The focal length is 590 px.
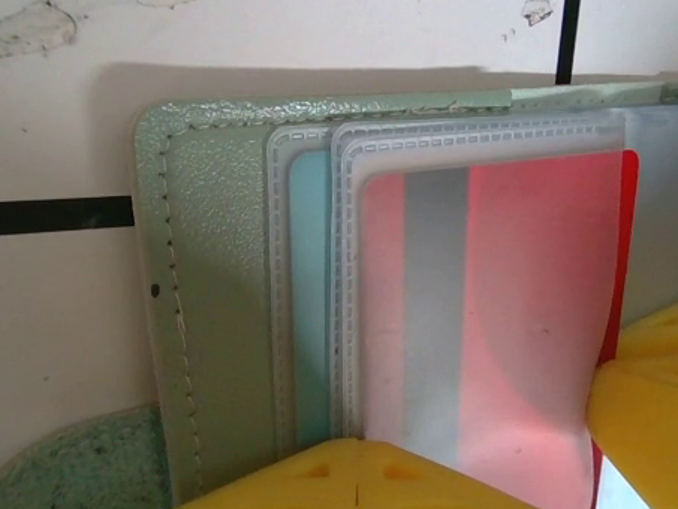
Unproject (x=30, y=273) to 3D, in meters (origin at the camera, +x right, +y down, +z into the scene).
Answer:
(-0.037, 0.002, 0.072)

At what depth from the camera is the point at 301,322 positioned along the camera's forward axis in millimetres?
85

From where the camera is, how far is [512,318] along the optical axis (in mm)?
100

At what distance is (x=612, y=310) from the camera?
0.112 metres

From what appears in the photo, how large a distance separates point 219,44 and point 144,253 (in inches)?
1.11

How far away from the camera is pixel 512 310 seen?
100mm

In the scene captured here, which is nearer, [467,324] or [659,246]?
[467,324]

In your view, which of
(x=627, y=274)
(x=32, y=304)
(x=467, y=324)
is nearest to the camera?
(x=32, y=304)

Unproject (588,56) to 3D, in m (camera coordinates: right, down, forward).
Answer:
(0.045, -0.036, 0.106)

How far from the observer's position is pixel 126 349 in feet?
0.261

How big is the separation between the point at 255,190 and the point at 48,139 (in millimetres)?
25

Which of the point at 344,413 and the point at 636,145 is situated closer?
the point at 344,413

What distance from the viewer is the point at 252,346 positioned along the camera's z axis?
0.083m

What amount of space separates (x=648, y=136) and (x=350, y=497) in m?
0.088

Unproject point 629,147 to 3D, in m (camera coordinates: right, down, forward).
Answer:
(0.055, -0.020, 0.110)

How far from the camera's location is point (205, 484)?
8.4 cm

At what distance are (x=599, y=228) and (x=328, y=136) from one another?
0.056m

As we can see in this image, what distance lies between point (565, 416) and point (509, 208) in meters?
0.045

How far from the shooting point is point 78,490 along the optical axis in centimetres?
8.0

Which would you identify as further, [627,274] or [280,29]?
[627,274]

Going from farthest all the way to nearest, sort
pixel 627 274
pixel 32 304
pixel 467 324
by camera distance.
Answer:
pixel 627 274
pixel 467 324
pixel 32 304

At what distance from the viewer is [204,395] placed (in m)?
0.081

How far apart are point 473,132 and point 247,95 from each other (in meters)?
0.034
